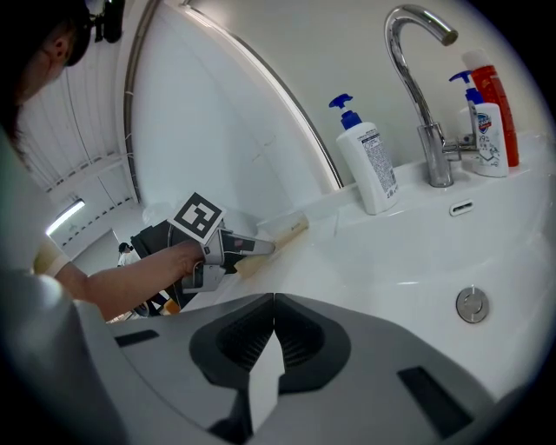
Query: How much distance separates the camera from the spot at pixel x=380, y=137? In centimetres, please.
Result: 15.5 cm.
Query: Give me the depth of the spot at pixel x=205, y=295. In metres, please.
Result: 0.260 m.
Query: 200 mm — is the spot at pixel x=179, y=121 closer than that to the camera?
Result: Nope.
